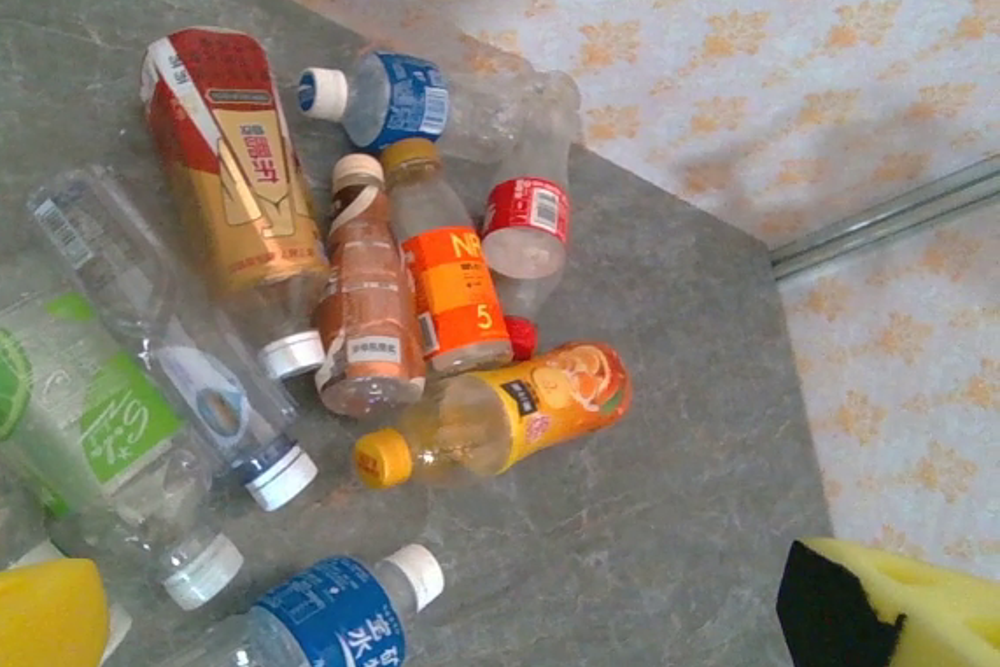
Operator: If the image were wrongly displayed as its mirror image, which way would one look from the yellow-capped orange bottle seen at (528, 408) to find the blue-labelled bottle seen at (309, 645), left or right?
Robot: Right
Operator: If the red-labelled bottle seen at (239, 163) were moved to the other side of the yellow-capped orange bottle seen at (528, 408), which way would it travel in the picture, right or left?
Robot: Right
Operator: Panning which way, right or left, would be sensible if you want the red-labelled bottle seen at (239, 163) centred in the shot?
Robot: Left
